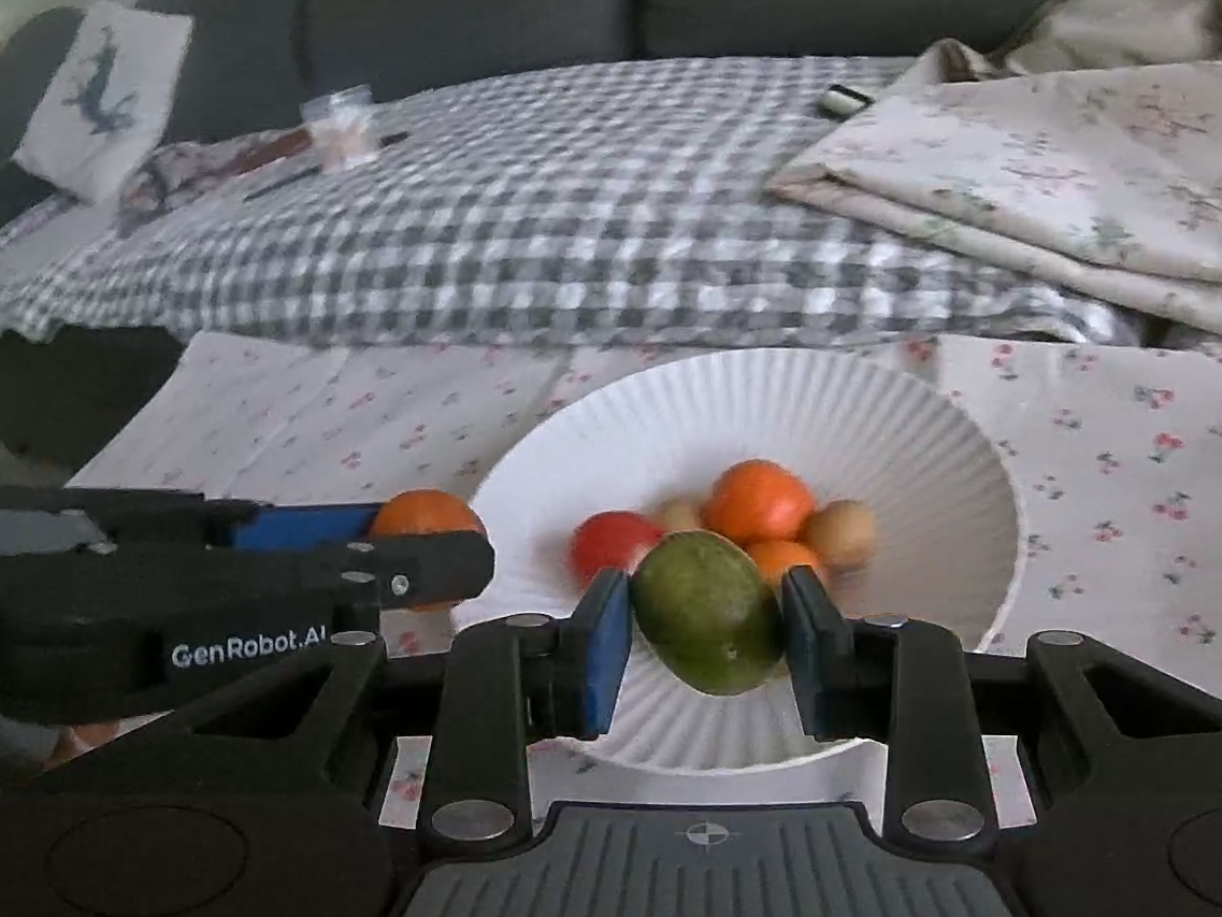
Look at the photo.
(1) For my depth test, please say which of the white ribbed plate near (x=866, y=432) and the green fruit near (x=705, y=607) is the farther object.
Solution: The white ribbed plate.
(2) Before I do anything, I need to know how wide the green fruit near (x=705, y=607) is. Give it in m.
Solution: 0.030m.
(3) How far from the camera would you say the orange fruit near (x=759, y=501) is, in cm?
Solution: 30.0cm.
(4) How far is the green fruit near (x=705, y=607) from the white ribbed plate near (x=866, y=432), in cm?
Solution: 22.0cm.
